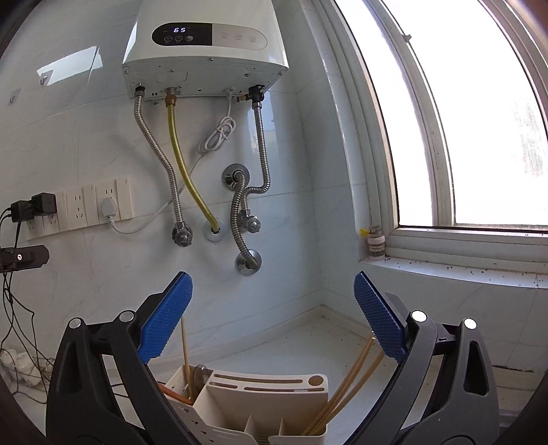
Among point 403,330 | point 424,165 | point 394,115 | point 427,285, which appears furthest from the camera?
point 394,115

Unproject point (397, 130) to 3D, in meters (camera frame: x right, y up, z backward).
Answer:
(0.304, 0.207, -0.416)

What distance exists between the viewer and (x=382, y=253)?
0.448 m

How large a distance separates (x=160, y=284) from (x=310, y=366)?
1.295ft

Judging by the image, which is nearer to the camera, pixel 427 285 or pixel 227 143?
pixel 427 285

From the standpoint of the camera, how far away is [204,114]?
1.459 feet

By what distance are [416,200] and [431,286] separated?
0.206 meters

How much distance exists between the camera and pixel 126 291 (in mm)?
369

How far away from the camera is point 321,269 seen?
1.996 ft

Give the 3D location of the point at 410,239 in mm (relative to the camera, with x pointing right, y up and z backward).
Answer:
(318, -53, -408)

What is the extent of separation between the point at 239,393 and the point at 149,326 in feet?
0.719

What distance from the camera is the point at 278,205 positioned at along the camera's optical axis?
1.779 ft

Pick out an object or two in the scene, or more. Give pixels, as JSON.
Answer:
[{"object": "window", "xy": [473, 120]}, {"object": "thin pale stick", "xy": [185, 351]}]

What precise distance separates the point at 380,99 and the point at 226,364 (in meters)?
0.784

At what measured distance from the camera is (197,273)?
44.9 centimetres

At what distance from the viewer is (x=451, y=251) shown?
314 mm

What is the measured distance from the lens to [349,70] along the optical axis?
44.5 centimetres

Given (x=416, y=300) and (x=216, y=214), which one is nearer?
(x=416, y=300)
